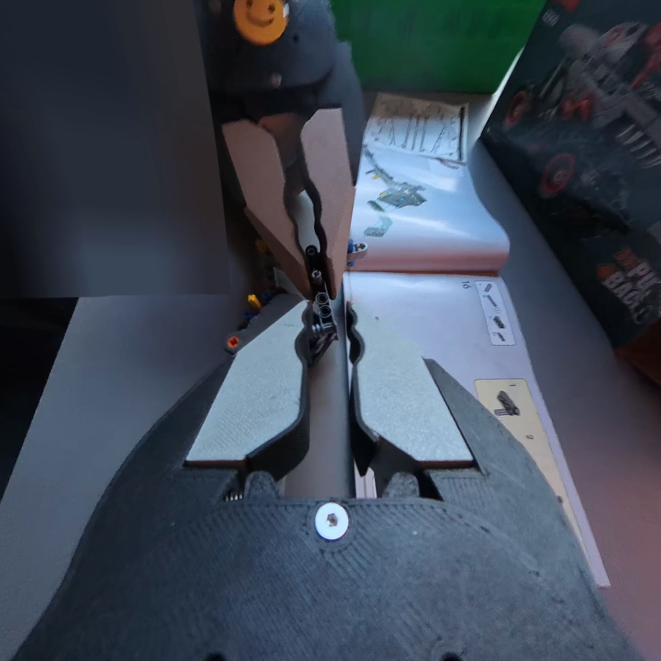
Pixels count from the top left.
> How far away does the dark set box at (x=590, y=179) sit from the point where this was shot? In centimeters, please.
20.4 centimeters
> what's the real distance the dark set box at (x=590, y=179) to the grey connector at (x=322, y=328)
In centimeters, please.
23.2 centimeters
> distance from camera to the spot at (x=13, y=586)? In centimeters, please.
13.1 centimeters
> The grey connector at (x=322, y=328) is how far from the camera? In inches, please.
5.7 inches
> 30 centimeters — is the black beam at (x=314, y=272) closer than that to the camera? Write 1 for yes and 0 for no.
1
